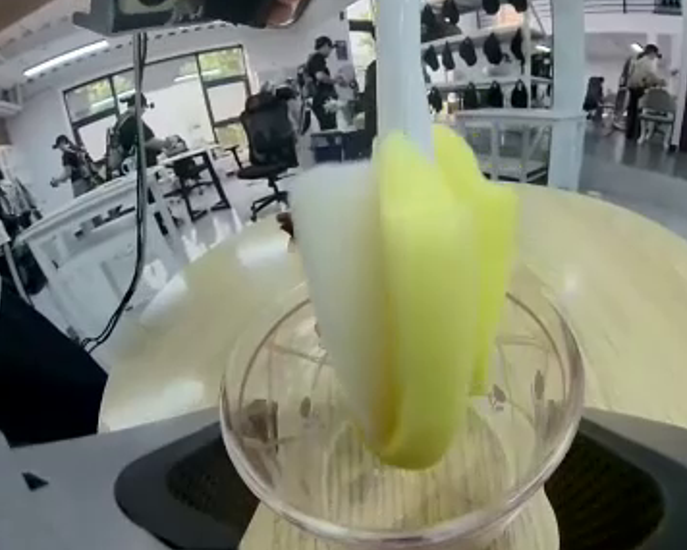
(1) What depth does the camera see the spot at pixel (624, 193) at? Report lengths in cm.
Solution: 185.6 centimetres
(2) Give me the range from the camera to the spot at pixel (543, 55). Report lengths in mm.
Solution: 1823 millimetres
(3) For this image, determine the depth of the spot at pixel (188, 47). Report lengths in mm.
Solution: 4323 millimetres
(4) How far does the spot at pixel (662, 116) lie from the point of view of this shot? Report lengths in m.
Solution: 1.899 metres
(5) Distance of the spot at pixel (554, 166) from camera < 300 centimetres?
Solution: yes
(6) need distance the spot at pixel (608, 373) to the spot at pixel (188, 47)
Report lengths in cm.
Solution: 661.0 centimetres
